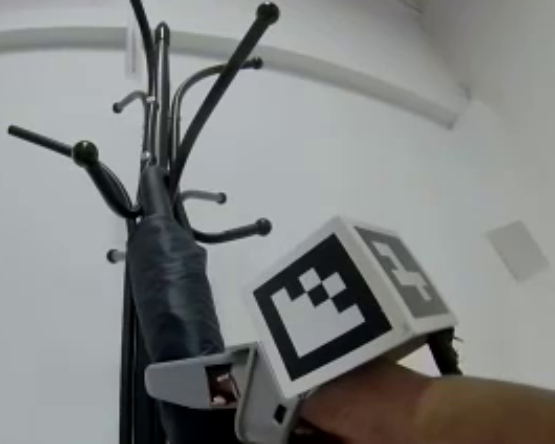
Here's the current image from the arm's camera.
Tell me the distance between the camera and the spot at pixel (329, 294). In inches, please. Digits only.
5.8
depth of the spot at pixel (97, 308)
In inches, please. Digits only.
21.7
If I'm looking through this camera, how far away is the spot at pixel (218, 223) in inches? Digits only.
29.7
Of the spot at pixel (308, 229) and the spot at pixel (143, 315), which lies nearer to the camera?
spot at pixel (143, 315)
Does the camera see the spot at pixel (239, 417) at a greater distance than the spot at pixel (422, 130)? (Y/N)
N.
